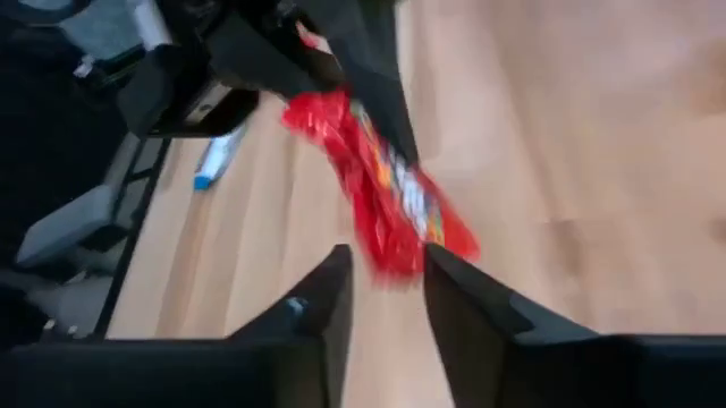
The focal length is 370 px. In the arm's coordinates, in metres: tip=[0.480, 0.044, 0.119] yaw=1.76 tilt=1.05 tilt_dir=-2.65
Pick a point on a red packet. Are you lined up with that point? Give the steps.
Red packet: at (406, 217)
Going straight down, the gripper lands at: (480, 350)
Gap right in the image ≈ 0.002 m
Gap up in the image ≈ 0.020 m
Image right, in the arm's axes = (cos(yaw), sin(yaw)) = (cos(1.76), sin(1.76)) = (-0.188, 0.982)
Image up, in the arm's axes = (-sin(yaw), cos(yaw)) = (-0.982, -0.188)
Move = gap right × image right + gap up × image up = 0.002 × (-0.188, 0.982) + 0.020 × (-0.982, -0.188) = (-0.020, -0.002) m
New position = tip + move = (0.480, 0.044) + (-0.020, -0.002) = (0.460, 0.042) m
Distance to move = √((-0.020)² + (-0.002)²) = 0.02010 m
Lined up (within 0.02 m)? 0.02010 ≥ 0.02, so no
